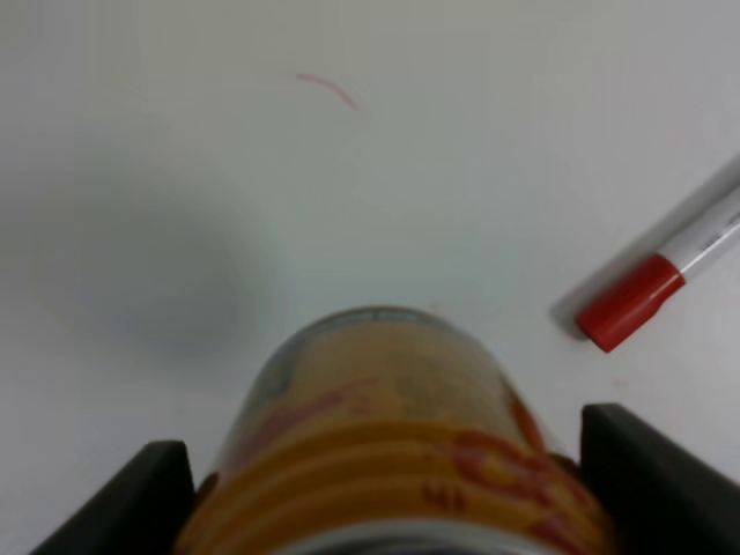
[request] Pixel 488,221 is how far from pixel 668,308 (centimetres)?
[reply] Somewhere around 7.6 cm.
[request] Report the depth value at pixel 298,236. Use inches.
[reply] It's roughly 10.7 in from the lens.
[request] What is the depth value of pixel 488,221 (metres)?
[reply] Around 0.271 m.
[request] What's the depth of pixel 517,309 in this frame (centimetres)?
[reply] About 27.1 cm.
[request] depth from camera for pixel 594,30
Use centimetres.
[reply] Somewhere near 26.9 cm.
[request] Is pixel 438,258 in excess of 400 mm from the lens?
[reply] no
